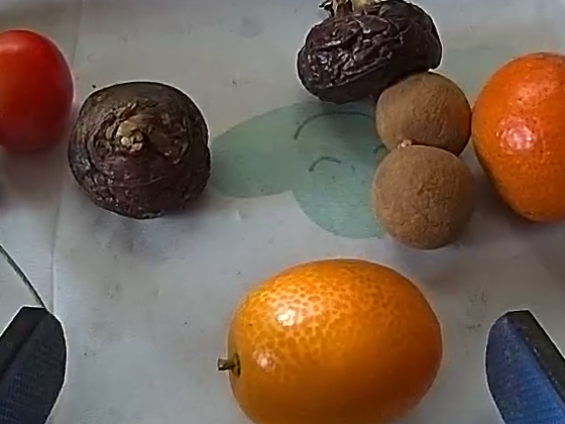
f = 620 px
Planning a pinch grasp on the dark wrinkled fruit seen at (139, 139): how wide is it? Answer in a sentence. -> A grasp on the dark wrinkled fruit seen at (139, 139) requires a jaw opening of about 3.4cm.
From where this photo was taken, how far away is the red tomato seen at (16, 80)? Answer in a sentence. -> In camera coordinates, the red tomato seen at (16, 80) has a depth of 14.5cm.
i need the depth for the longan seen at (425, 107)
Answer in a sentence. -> The distance from the camera to the longan seen at (425, 107) is 14.5cm.
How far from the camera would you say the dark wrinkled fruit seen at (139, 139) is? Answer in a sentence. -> From the viewpoint of this photo, the dark wrinkled fruit seen at (139, 139) is 13.6cm away.
